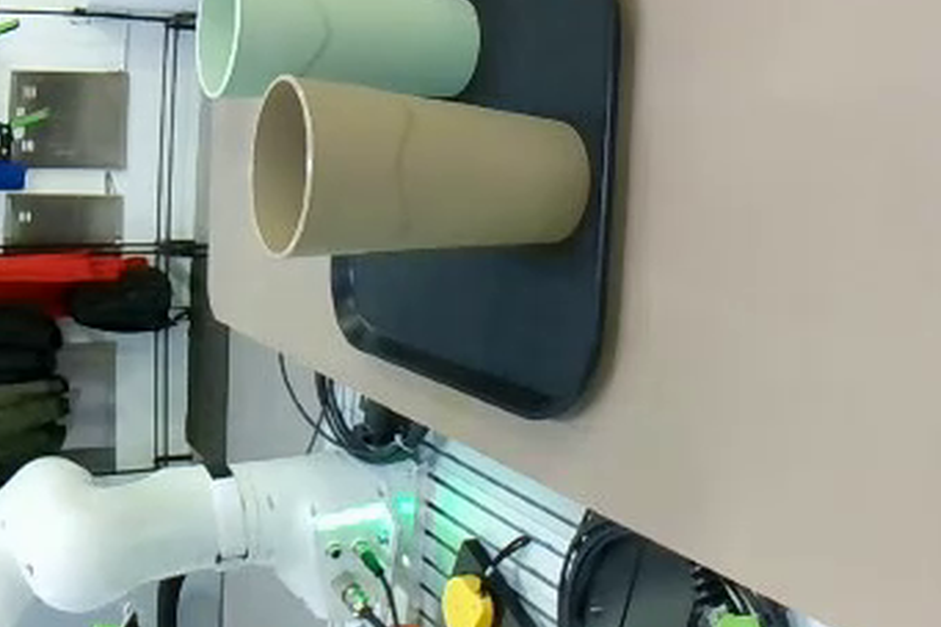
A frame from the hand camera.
[request] How wide should I open the fingers to get around the tall tapered matte tan-brown cup at pixel (x=357, y=169)? Use a full sentence.
[reply] The tall tapered matte tan-brown cup at pixel (x=357, y=169) measures 2.8 inches across.
[request] what is distance of the tray to the camera
Use a full sentence.
[reply] From the viewpoint of this photo, the tray is 22.8 inches away.
[request] How much length does the tall tapered matte tan-brown cup at pixel (x=357, y=169) have? Use a full sentence.
[reply] Physically, the tall tapered matte tan-brown cup at pixel (x=357, y=169) is about 6.7 inches in length.
[request] Let me know the depth of the tall tapered matte tan-brown cup at pixel (x=357, y=169). Use a full sentence.
[reply] From the viewpoint of this photo, the tall tapered matte tan-brown cup at pixel (x=357, y=169) is 17.0 inches away.
[request] I'd like to know the distance between the pale mint green cup at pixel (x=277, y=17) and the tray at pixel (x=506, y=324). Use a full sentence.
[reply] The tray at pixel (x=506, y=324) lies at a distance from the pale mint green cup at pixel (x=277, y=17) of about 8.6 inches.
